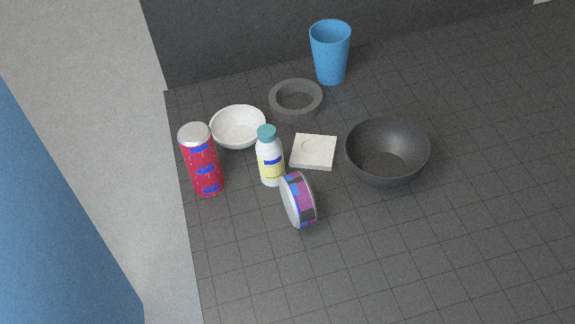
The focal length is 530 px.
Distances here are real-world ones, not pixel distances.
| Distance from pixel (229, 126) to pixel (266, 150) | 17.8 centimeters |
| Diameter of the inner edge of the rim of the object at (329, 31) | 7.3 centimeters |
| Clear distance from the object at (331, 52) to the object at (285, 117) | 2.2 centimeters |
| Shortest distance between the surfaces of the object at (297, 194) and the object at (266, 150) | 2.9 centimeters |
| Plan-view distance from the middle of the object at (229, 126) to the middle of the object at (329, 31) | 23.4 centimeters |
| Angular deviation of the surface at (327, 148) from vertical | 90° |
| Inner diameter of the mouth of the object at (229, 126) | 9.3 centimeters |
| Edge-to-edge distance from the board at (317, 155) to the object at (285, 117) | 3.3 centimeters |
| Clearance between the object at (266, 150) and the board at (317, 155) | 1.3 centimeters |
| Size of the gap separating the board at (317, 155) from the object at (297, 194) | 6.0 centimeters |
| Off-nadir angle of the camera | 41° |
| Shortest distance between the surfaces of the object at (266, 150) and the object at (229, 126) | 4.3 centimeters |
